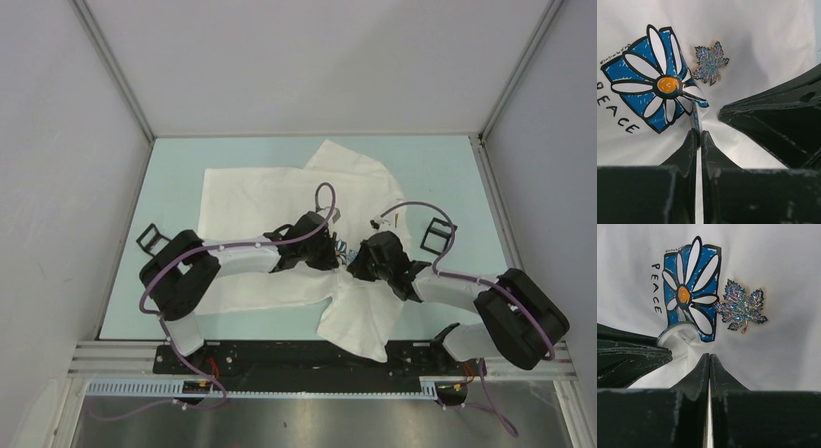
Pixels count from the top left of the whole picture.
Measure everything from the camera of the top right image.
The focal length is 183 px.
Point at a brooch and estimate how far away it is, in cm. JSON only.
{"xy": [710, 63], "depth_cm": 16.8}
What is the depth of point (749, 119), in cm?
14.8
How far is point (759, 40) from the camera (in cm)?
18.7
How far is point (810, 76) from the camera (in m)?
0.12
